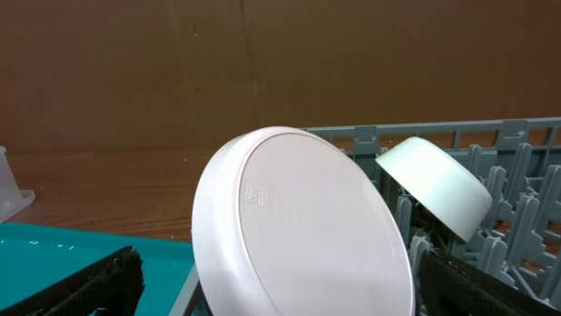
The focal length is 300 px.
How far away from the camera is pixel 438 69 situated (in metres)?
0.542

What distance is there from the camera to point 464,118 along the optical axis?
577mm

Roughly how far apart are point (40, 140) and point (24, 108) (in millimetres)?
83

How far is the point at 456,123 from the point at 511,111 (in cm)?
27.8

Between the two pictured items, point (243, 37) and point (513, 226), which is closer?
point (513, 226)

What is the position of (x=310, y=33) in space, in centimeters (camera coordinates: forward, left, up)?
(54.1, -5.6, 23.1)

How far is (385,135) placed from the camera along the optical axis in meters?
0.434

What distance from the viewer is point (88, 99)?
661 mm

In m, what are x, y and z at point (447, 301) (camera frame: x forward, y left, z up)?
(0.081, -0.046, -0.040)

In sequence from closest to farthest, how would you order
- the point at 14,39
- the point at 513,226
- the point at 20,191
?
the point at 513,226
the point at 20,191
the point at 14,39

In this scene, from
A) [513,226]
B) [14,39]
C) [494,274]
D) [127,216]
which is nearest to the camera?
[494,274]

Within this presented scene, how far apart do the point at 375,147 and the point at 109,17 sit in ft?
1.838

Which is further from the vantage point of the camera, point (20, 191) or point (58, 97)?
point (58, 97)

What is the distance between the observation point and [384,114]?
59.2cm

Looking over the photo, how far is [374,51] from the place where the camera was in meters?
0.542

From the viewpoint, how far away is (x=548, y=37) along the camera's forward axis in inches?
19.81

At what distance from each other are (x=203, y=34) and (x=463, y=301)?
59.4cm

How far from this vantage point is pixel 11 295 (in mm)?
328

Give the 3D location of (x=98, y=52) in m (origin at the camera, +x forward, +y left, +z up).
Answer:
(0.606, 0.379, 0.220)

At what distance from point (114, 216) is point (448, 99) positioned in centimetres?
62.6

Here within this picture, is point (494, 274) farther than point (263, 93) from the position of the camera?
No

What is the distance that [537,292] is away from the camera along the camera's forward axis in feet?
0.869
